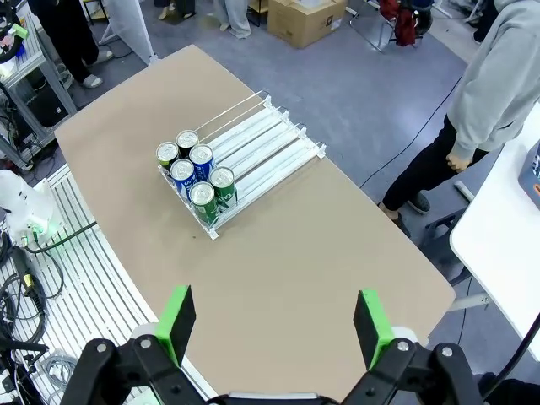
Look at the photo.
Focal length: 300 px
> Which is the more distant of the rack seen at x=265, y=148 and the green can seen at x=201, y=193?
rack
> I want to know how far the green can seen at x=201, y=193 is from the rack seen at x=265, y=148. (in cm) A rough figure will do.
28
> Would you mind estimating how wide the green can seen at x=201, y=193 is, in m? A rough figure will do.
0.05
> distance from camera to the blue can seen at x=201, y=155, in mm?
634
